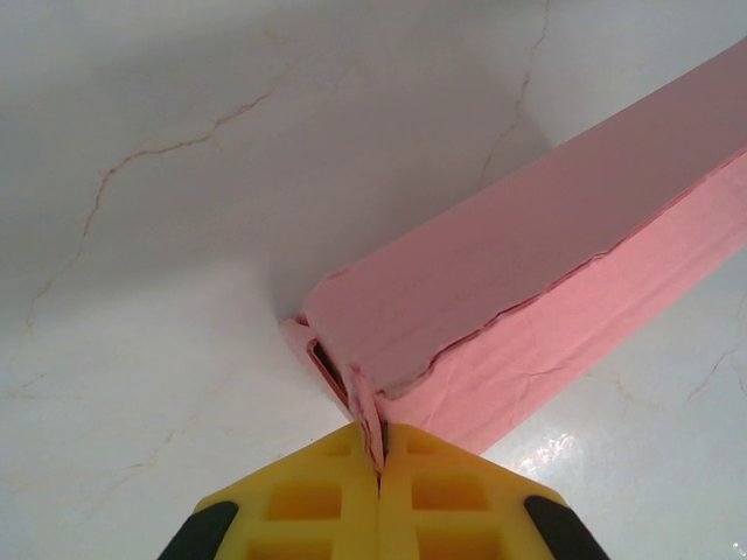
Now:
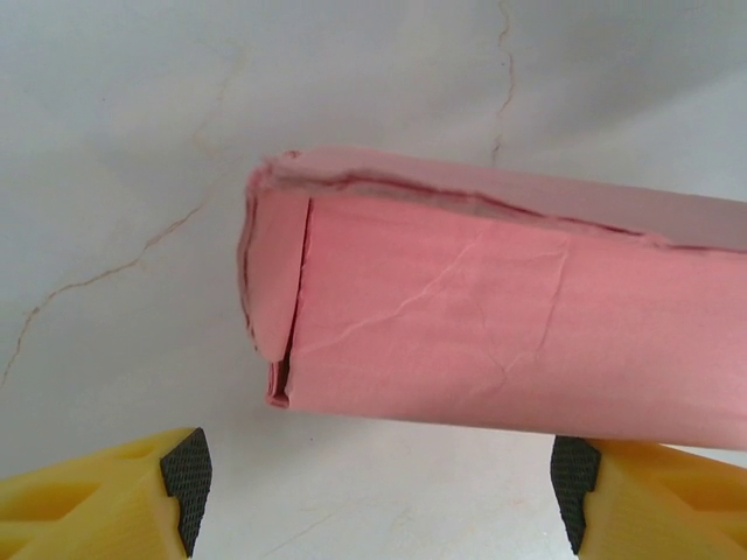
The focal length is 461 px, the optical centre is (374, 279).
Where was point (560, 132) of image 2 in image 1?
[576, 77]
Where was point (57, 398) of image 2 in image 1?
[136, 253]
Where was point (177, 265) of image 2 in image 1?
[246, 146]
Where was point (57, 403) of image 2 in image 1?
[136, 257]
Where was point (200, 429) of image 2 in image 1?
on the gripper
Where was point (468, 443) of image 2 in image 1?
hidden
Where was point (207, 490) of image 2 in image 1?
on the gripper
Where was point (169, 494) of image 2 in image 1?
on the gripper
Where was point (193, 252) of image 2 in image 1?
[260, 136]
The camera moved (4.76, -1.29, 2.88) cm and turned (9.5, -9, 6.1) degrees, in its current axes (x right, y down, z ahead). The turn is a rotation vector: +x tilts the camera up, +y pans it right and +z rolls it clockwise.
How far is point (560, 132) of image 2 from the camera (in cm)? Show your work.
Match in image 1: (576, 77)
Lens distortion: small
With the camera's turn undone = (576, 77) rotated by (-9.5, 9, -6.1) degrees = (633, 127)
Disparity in x = 633 - 560 = 73 px
Pixels from centre = 633 - 374 = 259 px
Depth = (focal length × move right - pixels from centre × move ahead) / disparity = (461 × 4.76 - 259 × 2.88) / 73 = (2194.36 - 745.92) / 73 = 1448.44 / 73 = 19.8 cm
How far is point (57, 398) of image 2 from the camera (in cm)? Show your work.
Match in image 1: (136, 253)
Lens distortion: small
With the camera's turn undone = (136, 253) rotated by (-9.5, 9, -6.1) degrees = (223, 349)
Disparity in x = 223 - 57 = 166 px
Pixels from centre = 223 - 374 = -151 px
Depth = (focal length × move right - pixels from centre × move ahead) / disparity = (461 × 4.76 - (-151) × 2.88) / 166 = (2194.36 - (-434.88)) / 166 = 2629.24 / 166 = 15.8 cm
